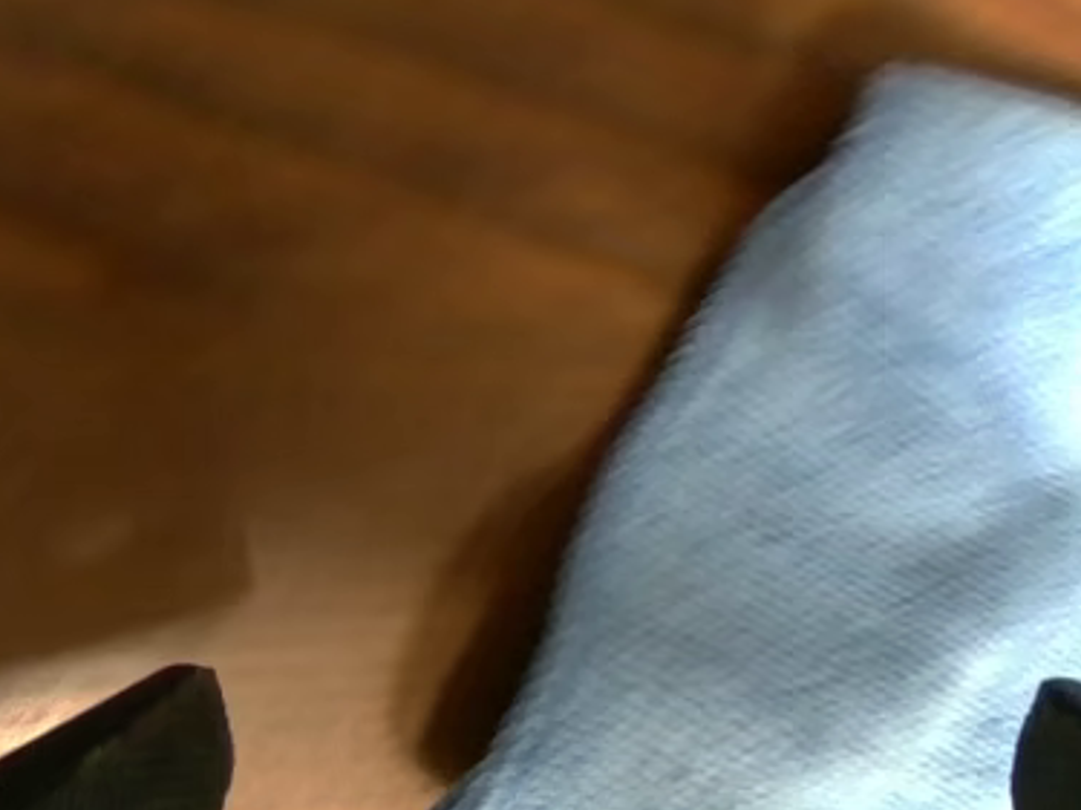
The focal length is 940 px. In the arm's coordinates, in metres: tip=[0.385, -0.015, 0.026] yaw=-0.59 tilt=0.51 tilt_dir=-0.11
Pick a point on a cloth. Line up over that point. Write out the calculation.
Cloth: pixel (1079, 428)
Spot straight below the gripper: (484, 576)
Offset right in the image ≈ 0.101 m
Offset up in the image ≈ 0.013 m
Image right, in the arm's axes = (cos(yaw), sin(yaw)) = (cos(-0.59), sin(-0.59)) = (0.831, -0.556)
Image up, in the arm's axes = (-sin(yaw), cos(yaw)) = (0.556, 0.831)
Move = offset right × image right + offset up × image up = 0.101 × (0.831, -0.556) + 0.013 × (0.556, 0.831) = (0.091, -0.045) m
New position = tip + move = (0.385, -0.015) + (0.091, -0.045) = (0.476, -0.060) m
Length of the move = √(0.091² + (-0.045)²) = 0.102 m
Lined up already (within 0.02 m)? 0.102 ≥ 0.02, so no
